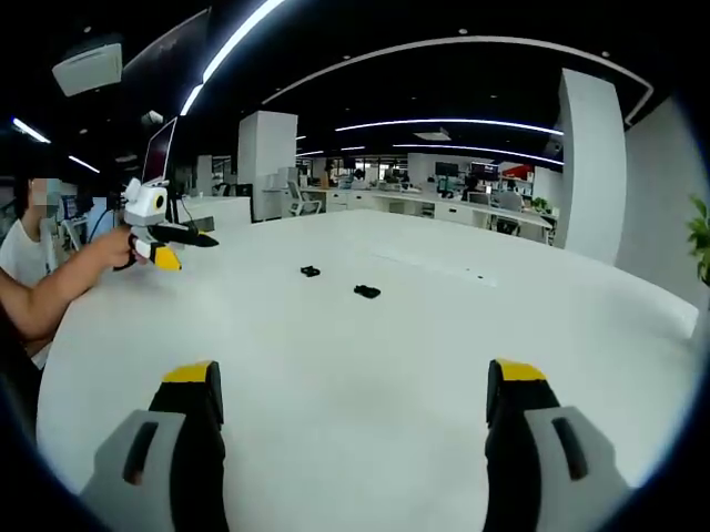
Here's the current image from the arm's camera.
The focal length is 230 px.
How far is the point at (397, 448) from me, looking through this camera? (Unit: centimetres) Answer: Maybe 10.6 cm.
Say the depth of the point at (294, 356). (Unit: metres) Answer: The depth is 0.184 m.
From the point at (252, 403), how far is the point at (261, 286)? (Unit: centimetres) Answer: It comes to 19.5 cm.
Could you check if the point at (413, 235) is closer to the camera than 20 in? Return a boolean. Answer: false
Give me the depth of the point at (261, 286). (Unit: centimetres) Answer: 30.5 cm or so.
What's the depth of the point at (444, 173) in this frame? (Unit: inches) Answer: Roughly 188.5 in from the viewpoint.
